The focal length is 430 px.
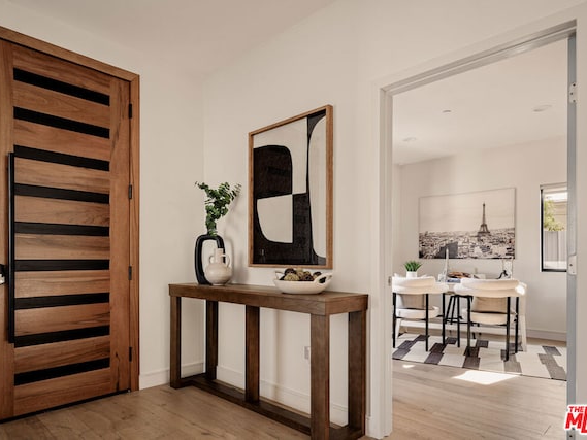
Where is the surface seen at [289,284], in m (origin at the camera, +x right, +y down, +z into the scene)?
(-0.03, 0.39, 2.58)

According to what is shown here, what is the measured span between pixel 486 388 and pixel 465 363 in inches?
34.1

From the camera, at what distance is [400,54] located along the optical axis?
252cm

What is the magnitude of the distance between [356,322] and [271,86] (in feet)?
6.18

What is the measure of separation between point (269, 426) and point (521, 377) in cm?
244

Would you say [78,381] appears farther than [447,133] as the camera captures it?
No

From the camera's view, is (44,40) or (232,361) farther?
(232,361)

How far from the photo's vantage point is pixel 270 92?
3335 mm

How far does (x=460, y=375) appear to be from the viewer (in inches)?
152

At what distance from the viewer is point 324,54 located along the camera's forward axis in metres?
2.93

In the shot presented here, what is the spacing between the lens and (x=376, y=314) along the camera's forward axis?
257 cm

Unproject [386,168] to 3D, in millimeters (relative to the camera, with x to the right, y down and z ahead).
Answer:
(561, -312, 2627)

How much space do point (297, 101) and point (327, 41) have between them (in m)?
0.45

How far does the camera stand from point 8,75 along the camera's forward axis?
2.82m

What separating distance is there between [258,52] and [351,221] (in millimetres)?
1666

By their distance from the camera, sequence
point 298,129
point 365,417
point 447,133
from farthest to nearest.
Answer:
point 447,133 → point 298,129 → point 365,417

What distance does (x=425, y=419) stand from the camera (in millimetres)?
2796

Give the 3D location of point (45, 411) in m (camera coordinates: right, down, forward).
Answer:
(-1.69, 1.31, 2.91)

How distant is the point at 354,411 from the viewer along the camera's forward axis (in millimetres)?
2558

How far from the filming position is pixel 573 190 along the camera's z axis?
6.33ft

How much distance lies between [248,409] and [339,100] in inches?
85.7

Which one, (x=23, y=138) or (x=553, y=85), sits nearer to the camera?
(x=23, y=138)

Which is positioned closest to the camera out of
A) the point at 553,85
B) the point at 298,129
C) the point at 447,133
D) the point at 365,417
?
the point at 365,417
